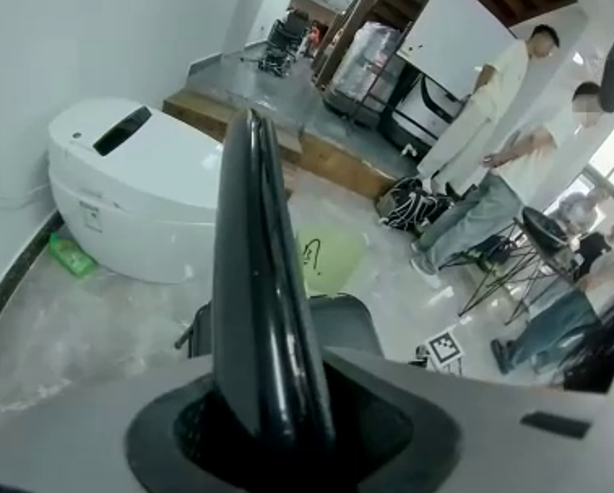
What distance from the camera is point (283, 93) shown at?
7.625 feet

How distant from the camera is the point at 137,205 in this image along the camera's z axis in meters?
0.530

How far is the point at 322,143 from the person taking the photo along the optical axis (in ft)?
6.111

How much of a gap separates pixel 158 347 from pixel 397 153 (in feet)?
9.099

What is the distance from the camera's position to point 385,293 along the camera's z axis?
150.8 cm

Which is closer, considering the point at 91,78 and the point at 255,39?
the point at 91,78

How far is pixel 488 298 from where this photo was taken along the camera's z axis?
2.199 metres

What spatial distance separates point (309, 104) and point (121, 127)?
2.306m

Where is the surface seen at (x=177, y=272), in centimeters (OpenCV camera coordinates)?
(-48.4, 10.4, 85.1)

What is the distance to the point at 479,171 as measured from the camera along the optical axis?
92.96 inches

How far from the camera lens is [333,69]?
3.075m

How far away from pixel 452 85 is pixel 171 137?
2.576 metres

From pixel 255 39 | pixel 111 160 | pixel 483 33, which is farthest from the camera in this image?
pixel 255 39

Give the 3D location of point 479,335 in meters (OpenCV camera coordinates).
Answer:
(1.402, 0.740, 1.746)

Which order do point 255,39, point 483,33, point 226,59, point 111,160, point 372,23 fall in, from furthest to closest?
point 255,39 > point 226,59 > point 372,23 > point 483,33 > point 111,160

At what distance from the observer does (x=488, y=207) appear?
1.393m

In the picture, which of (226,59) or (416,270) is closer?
(416,270)

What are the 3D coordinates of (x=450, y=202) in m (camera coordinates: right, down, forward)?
(1.356, -0.392, 2.123)

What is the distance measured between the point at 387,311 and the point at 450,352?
0.980 meters

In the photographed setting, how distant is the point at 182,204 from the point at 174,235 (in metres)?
0.122

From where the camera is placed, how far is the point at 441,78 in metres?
1.911

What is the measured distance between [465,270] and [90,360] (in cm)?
289.4

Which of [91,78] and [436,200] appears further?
[436,200]
